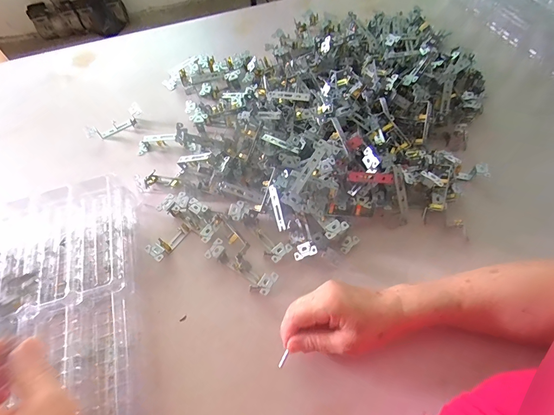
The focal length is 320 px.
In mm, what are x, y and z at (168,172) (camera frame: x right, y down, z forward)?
(-184, -59, 544)

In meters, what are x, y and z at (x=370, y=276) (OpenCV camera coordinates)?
(0.127, 0.093, 0.434)

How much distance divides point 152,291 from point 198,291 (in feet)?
0.206

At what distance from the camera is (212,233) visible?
463mm

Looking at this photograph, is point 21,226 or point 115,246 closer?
point 115,246

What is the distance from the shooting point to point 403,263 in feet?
1.454

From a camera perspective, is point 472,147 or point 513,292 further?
point 472,147

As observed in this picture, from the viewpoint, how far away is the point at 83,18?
6.912ft

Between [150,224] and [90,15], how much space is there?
7.487 ft

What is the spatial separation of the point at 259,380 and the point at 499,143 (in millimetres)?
538

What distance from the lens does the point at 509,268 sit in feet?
1.204

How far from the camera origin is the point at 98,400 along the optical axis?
0.339 metres

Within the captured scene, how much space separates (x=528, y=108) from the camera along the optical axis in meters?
0.581

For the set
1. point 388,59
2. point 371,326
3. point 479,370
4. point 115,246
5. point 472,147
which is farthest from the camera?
point 388,59

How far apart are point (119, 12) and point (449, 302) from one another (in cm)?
260.8

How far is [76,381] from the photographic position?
0.343 meters

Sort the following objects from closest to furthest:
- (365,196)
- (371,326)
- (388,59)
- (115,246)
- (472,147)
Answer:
1. (371,326)
2. (115,246)
3. (365,196)
4. (472,147)
5. (388,59)

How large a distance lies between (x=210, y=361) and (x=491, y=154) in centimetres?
54.9

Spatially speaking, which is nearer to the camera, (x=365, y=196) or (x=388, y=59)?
(x=365, y=196)

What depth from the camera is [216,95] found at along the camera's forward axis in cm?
62.3

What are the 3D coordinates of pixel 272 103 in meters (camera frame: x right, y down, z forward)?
(-0.007, -0.183, 0.562)

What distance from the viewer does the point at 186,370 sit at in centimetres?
40.0

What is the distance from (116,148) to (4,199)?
0.210m
